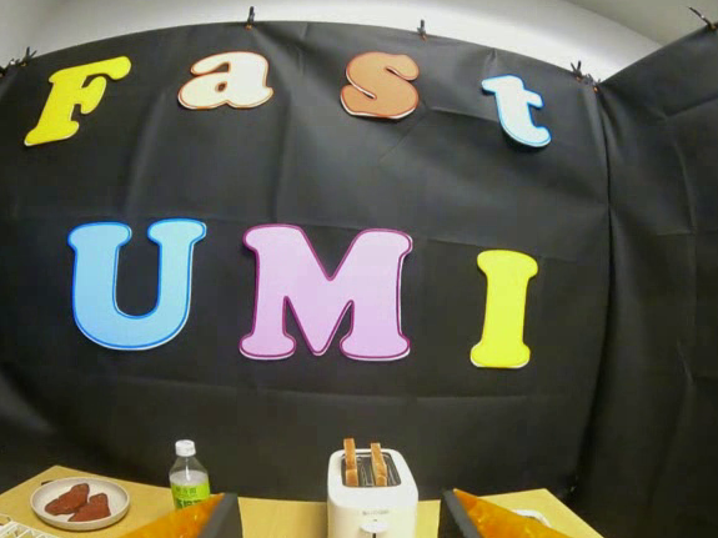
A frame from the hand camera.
How far would I have to move to get from the spot at x=436, y=363 to the toaster at x=371, y=516 in a straight line?
=> Approx. 471 mm
Compare the depth of the spot at x=643, y=368 and the toaster at x=371, y=516; which is closer to the camera?
=> The toaster at x=371, y=516
Estimate the camera's range to the spot at x=551, y=234.
=> Approx. 968 mm
